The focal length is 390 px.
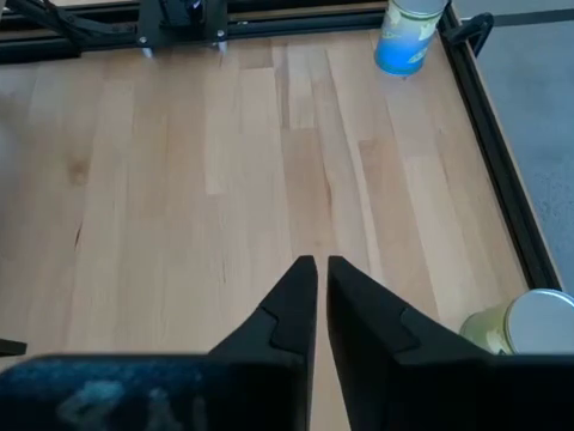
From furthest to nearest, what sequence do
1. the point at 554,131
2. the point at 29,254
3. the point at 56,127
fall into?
the point at 554,131
the point at 56,127
the point at 29,254

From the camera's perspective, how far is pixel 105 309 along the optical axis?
400 mm

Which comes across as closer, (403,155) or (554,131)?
(403,155)

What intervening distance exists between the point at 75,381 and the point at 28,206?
0.506m

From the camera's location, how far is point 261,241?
1.406ft

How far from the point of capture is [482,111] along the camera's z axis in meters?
0.482

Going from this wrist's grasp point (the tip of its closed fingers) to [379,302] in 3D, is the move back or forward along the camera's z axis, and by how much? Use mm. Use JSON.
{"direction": "back", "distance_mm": 33}

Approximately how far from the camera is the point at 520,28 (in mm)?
1696

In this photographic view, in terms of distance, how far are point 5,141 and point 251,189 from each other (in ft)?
1.076

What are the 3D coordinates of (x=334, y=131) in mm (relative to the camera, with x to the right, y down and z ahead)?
(59, -106, 486)

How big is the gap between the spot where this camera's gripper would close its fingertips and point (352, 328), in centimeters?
2.8

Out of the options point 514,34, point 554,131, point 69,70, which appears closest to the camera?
point 69,70

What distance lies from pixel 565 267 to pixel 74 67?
1.433 m

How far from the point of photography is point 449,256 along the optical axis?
41.7cm

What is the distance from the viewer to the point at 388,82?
1.698 ft

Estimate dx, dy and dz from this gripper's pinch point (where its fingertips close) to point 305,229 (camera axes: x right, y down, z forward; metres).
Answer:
(0.011, -0.003, 0.324)

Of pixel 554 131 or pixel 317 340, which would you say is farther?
pixel 554 131

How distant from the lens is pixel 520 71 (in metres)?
1.590

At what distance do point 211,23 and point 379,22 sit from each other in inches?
9.43

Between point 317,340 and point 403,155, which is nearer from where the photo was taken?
point 317,340

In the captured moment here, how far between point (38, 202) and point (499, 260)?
52.5cm

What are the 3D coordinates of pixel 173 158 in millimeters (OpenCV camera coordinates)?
(-139, -70, 473)

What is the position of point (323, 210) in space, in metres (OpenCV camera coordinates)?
(0.041, -0.006, 0.442)

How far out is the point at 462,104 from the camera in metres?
0.500

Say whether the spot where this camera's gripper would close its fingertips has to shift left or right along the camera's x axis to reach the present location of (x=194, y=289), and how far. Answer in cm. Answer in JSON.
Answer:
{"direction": "left", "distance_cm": 10.7}

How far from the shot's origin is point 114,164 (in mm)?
471

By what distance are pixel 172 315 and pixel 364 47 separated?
43.4 centimetres
